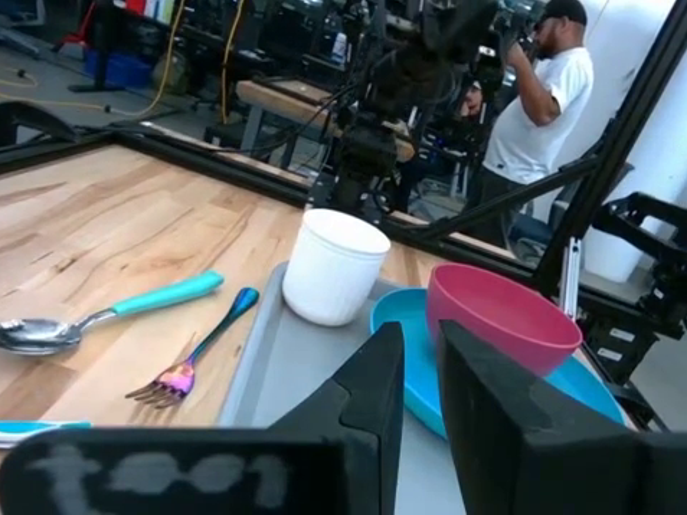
distance camera the cup at pixel (x=333, y=266) 16.5 in
Identify whether the cup at pixel (x=333, y=266) is left or right of the gripper in the image. left
